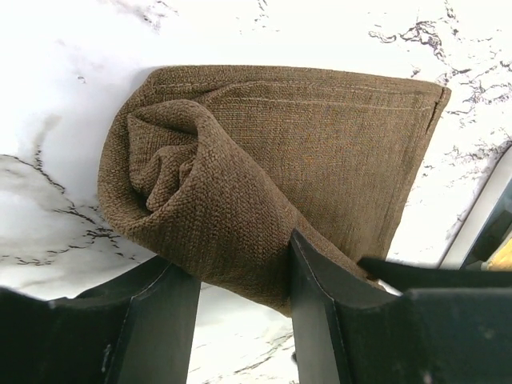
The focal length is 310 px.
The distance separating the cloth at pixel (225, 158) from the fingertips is 0.051 m.
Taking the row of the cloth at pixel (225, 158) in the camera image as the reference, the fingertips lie below it.
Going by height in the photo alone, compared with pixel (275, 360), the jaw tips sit higher.
